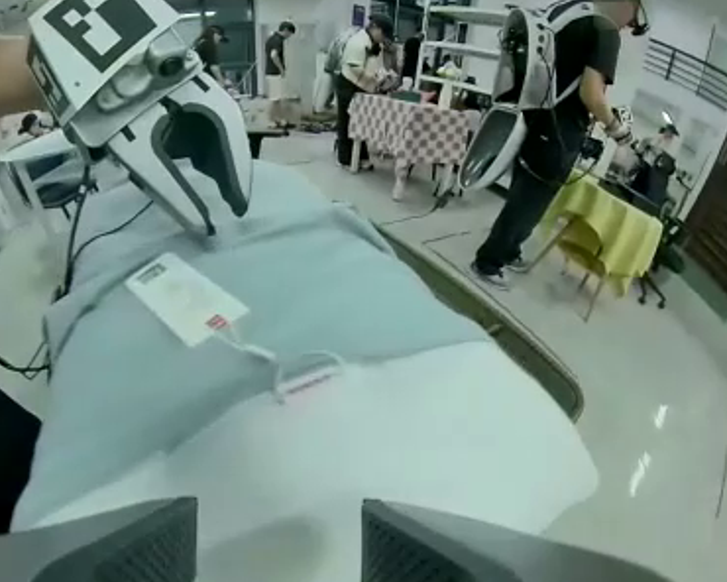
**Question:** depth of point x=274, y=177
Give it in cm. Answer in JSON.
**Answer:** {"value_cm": 40.7}

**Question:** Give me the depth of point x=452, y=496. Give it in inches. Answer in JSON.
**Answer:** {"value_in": 5.4}

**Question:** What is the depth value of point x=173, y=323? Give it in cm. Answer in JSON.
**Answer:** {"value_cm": 18.0}

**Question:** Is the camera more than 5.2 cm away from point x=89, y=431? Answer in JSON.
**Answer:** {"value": true}

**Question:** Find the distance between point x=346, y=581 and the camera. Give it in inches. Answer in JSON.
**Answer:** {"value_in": 3.7}

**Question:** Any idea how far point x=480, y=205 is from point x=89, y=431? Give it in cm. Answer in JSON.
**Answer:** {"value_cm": 324.2}

